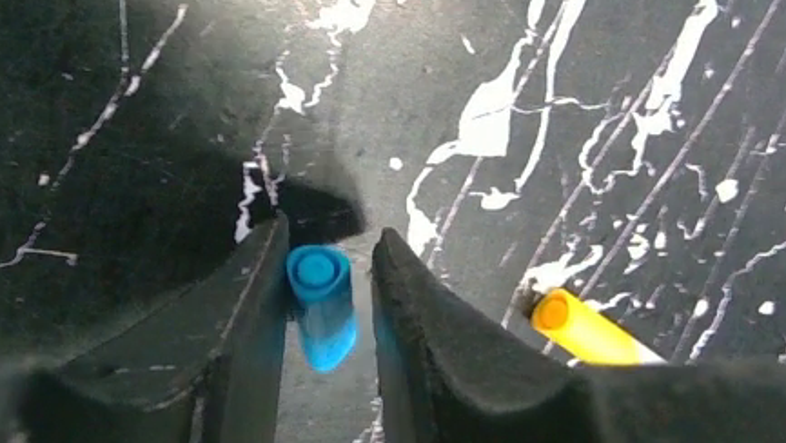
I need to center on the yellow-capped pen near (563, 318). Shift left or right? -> right
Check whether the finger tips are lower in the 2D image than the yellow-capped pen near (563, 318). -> no
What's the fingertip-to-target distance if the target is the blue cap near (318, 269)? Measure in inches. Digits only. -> 0.5
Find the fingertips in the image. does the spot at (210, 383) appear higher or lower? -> lower
